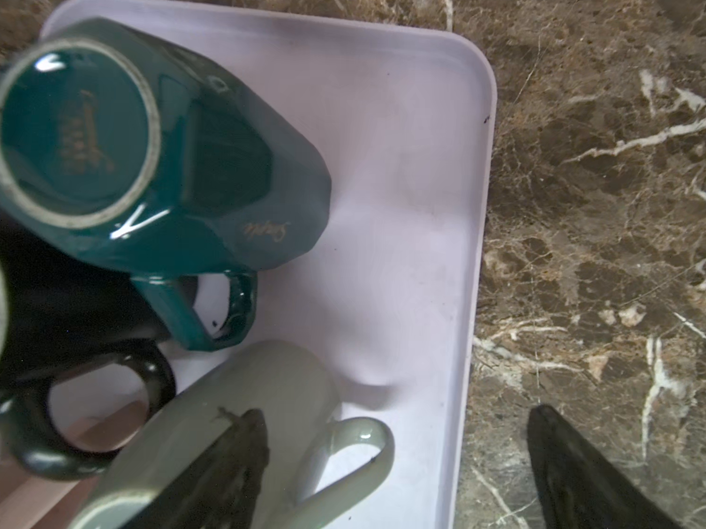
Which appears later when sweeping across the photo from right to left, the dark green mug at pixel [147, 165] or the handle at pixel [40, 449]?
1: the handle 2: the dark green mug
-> 1: the handle
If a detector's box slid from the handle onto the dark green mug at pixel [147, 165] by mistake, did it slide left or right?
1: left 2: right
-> 2: right
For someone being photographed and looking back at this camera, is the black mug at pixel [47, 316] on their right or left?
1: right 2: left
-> 1: right
